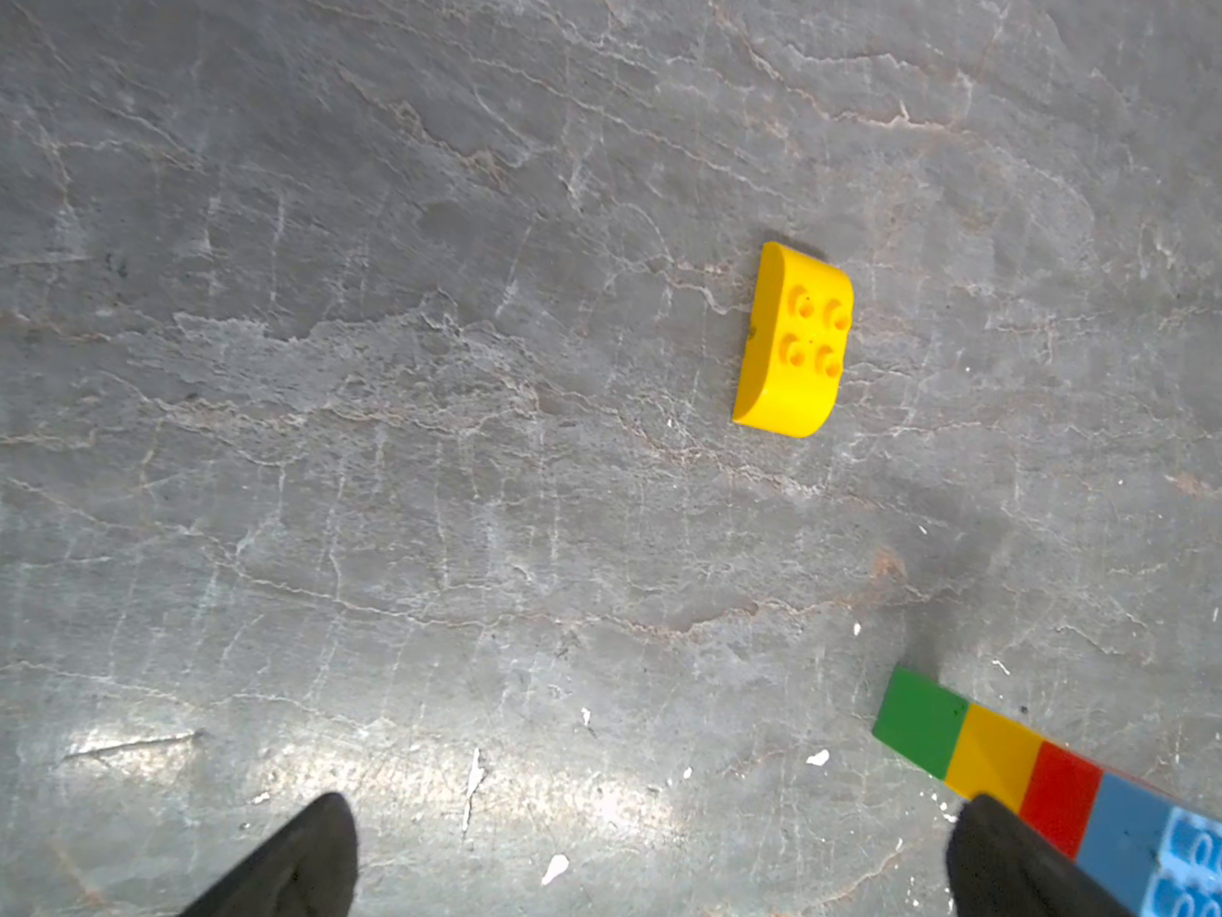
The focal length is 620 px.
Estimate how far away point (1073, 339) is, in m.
0.31
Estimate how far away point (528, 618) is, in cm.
20.6
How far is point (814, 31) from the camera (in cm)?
23.3
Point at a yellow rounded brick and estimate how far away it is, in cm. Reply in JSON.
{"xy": [795, 339], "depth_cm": 21.5}
